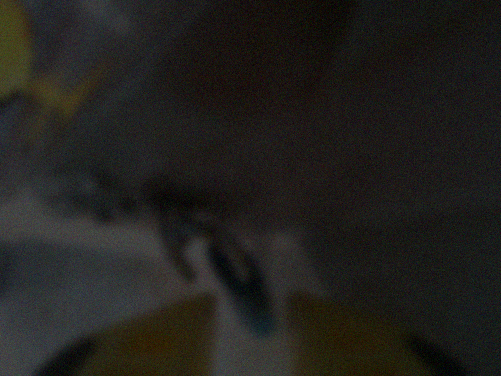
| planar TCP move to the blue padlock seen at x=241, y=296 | 3 mm left, 3 mm up. |
